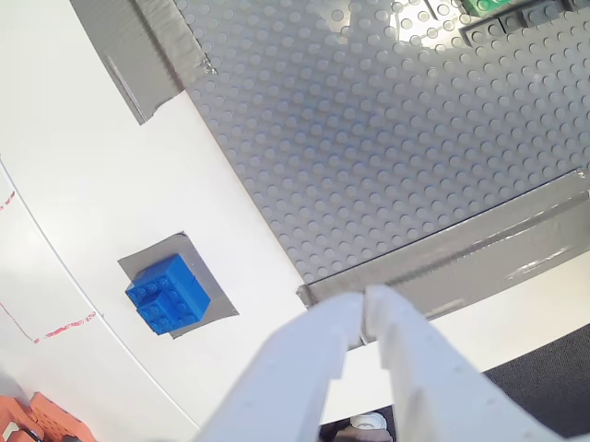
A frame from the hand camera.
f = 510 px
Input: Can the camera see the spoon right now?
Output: nope
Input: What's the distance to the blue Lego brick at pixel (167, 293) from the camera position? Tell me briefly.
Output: Roughly 24.5 centimeters.
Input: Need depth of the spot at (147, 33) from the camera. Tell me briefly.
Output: The depth is 20.9 centimeters.
